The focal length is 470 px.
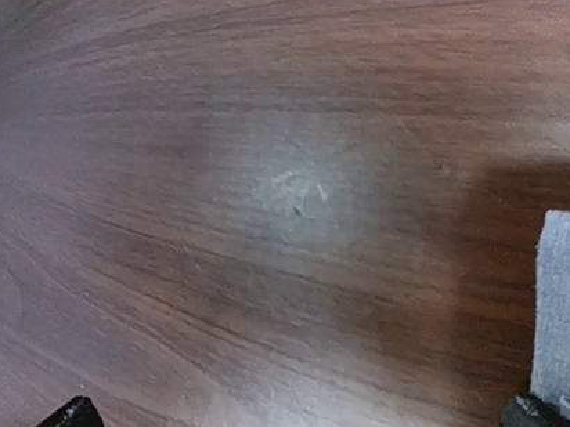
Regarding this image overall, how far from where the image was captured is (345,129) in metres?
0.128

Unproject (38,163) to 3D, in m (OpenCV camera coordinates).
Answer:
(-0.134, -0.025, 0.230)

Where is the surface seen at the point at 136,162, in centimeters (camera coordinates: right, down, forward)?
(-5.9, -2.0, 17.9)

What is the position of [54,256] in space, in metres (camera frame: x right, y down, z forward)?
(-0.114, 0.022, 0.213)

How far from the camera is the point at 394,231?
11.8 centimetres

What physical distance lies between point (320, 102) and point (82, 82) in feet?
0.450

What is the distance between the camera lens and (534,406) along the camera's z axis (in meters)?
0.083

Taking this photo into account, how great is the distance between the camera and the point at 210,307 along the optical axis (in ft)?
0.500

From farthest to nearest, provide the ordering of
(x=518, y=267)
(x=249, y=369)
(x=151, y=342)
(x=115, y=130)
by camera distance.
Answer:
(x=115, y=130)
(x=151, y=342)
(x=249, y=369)
(x=518, y=267)

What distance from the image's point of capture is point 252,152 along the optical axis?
14.6 cm

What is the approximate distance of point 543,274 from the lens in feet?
0.270

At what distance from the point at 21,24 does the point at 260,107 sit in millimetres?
234

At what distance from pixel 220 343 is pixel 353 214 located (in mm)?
62

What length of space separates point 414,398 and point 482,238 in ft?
0.147

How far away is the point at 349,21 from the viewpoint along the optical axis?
0.423 feet

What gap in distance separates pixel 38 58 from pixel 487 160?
0.254 m

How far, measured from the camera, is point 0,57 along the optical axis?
0.939ft

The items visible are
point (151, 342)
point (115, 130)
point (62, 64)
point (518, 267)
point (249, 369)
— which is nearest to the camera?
point (518, 267)

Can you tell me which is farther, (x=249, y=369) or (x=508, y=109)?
(x=249, y=369)

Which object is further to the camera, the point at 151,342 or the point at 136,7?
the point at 136,7

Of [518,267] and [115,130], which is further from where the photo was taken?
[115,130]

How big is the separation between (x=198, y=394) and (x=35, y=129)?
0.176 meters

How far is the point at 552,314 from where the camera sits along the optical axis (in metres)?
0.081
